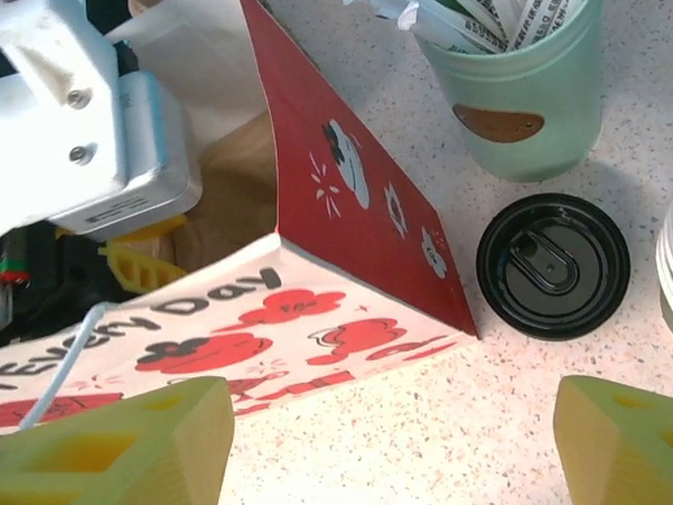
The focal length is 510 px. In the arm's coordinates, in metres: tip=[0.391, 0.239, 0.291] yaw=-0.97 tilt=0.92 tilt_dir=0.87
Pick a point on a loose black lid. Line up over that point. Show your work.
Loose black lid: pixel (552, 264)
Where the gripper would land: (535, 423)
Offset right in the image ~ 0.025 m
Offset up in the image ~ 0.093 m
Image right, in the arm's axes = (cos(yaw), sin(yaw)) = (cos(-0.97), sin(-0.97)) = (0.565, -0.825)
Image up, in the arm's axes = (-sin(yaw), cos(yaw)) = (0.825, 0.565)
Move = offset right * image right + offset up * image up = 0.025 * (0.565, -0.825) + 0.093 * (0.825, 0.565) = (0.091, 0.032) m
New position = tip + move = (0.391, 0.239) + (0.091, 0.032) = (0.482, 0.271) m
Length of the move = sqrt(0.091**2 + 0.032**2) = 0.096 m
Lined up already (within 0.02 m)? 0.096 >= 0.02, so no
